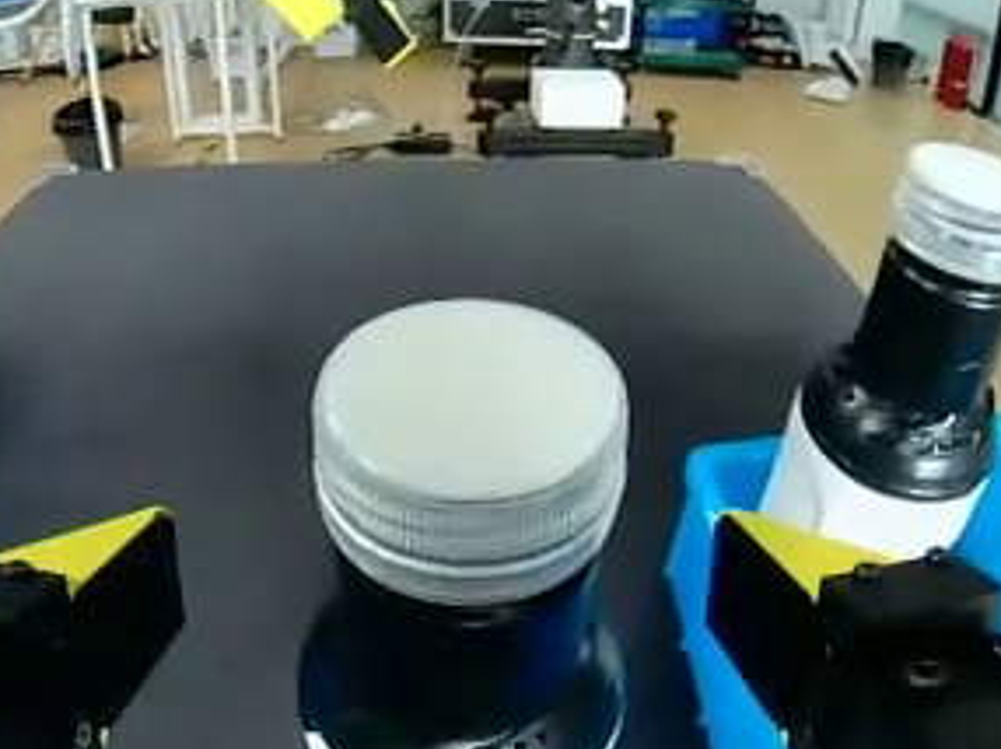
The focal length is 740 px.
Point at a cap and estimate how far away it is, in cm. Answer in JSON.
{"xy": [467, 411], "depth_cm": 8.5}
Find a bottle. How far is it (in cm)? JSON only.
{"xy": [887, 442], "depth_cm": 16.3}
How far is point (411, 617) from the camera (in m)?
0.086
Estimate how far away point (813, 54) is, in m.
4.003
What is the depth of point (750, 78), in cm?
372.3
